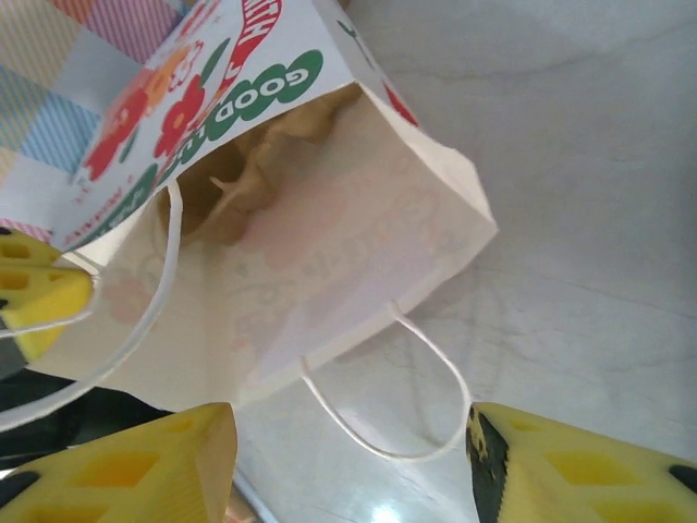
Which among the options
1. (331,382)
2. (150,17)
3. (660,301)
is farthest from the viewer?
(150,17)

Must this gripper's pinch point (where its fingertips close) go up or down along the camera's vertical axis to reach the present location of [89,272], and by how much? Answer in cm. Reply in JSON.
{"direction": "up", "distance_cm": 3.1}

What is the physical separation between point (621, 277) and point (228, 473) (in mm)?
243

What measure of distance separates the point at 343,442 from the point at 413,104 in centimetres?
26.4

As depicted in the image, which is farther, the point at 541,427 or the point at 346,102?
the point at 346,102

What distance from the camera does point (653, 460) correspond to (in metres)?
0.07

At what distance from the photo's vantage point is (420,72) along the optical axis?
1.123 feet

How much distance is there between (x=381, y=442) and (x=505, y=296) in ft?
0.42

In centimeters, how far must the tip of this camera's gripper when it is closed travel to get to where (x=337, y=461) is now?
23.8

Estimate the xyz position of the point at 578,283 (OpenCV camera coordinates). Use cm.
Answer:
(14.0, 1.2, 25.4)

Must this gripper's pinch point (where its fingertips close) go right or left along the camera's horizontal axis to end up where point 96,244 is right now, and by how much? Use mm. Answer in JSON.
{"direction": "left", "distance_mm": 106}

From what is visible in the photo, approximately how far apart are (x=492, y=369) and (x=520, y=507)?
21.3 centimetres

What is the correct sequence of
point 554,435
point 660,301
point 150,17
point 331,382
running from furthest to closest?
point 150,17 > point 331,382 > point 660,301 > point 554,435

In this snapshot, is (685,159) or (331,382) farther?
(331,382)

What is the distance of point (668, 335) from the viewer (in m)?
0.23

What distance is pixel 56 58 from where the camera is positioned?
506mm

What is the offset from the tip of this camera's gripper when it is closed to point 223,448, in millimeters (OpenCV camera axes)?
(-25, 2, -7)

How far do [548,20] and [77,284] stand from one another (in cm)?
33.6

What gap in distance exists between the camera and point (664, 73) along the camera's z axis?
255 millimetres

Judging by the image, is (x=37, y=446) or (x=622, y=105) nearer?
(x=622, y=105)

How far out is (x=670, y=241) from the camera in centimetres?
23.5

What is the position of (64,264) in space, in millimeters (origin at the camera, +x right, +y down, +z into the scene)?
(-121, 1, 184)

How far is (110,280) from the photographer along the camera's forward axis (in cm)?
19.6

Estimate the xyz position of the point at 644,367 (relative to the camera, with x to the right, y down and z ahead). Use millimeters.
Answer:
(162, 57, 229)

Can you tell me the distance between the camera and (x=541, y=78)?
0.29 m

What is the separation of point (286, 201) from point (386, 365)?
0.538 ft

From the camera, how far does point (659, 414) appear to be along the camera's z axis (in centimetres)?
22.1
